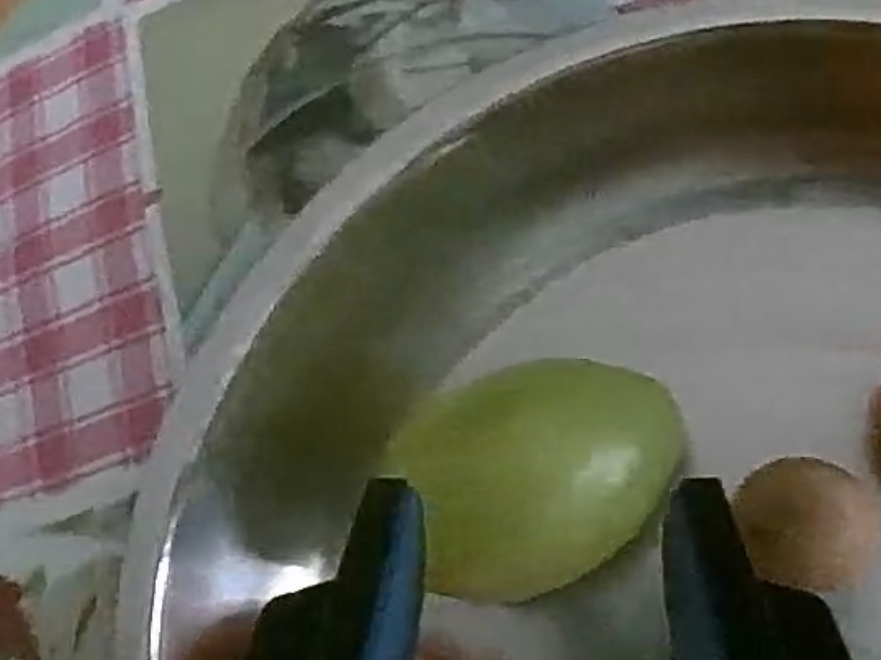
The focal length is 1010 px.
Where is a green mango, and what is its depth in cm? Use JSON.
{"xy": [534, 467], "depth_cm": 15.7}
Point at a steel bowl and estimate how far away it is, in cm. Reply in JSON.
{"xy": [724, 194], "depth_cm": 19.7}
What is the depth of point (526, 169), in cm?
19.1
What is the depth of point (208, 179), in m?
0.229
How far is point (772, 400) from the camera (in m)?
0.187
